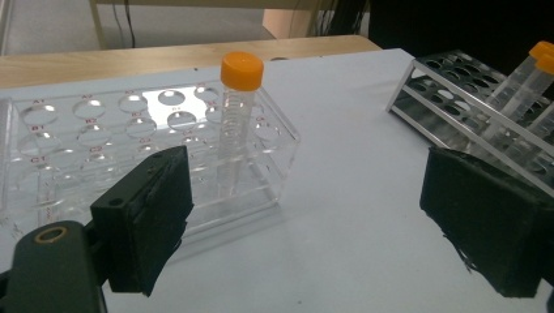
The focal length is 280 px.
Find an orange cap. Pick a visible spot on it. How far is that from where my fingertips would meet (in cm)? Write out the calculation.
Where the fingertips would meet: at (302, 172), depth ≈ 11.2 cm
Orange cap: at (241, 63), depth ≈ 13.6 cm
Forward = object depth − fingertip depth = 13.6 − 11.2 = 2.4 cm
Right of the fingertips ≈ -2.7 cm
Down from the fingertips ≈ -5.1 cm
Distance = √(forward² + right² + down²) = √(2.4² + (-2.7)² + (-5.1)²) = 6.2 cm
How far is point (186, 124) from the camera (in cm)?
17.3
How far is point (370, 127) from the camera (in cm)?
33.4
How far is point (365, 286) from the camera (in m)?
0.20
